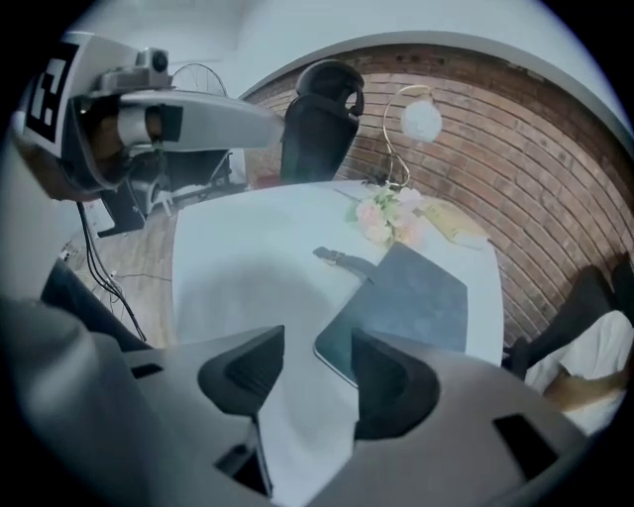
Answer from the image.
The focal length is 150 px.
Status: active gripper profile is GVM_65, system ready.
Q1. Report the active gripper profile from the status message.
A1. The active gripper profile is GVM_65.

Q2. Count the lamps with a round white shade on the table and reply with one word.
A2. One

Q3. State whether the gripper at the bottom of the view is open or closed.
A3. The gripper is open.

Q4. Where along the depth axis is the spot at <322, 119>, counting from the camera (millimeters)? Number only.
A4. 359

Q5. Where along the depth axis is pixel <296, 144>, counting from the camera (millimeters)? Number only.
A5. 371

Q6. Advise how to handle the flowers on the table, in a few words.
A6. Gently, without crushing the petals.

